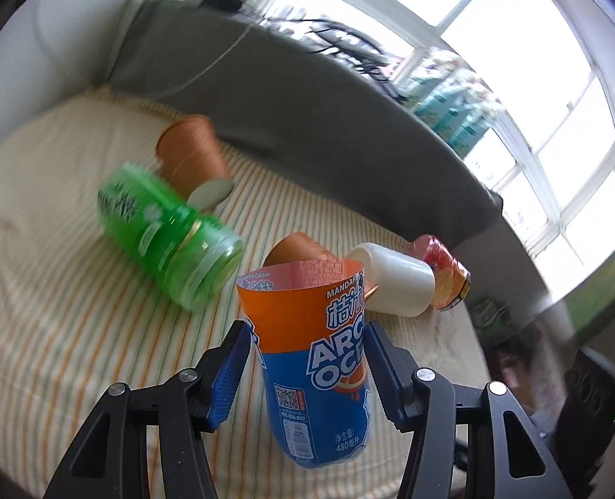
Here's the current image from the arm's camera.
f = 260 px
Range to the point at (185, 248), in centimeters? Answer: 13.9
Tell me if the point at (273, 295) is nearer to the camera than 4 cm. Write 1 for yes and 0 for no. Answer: 0
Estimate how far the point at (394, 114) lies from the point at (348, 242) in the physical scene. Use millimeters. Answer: 224
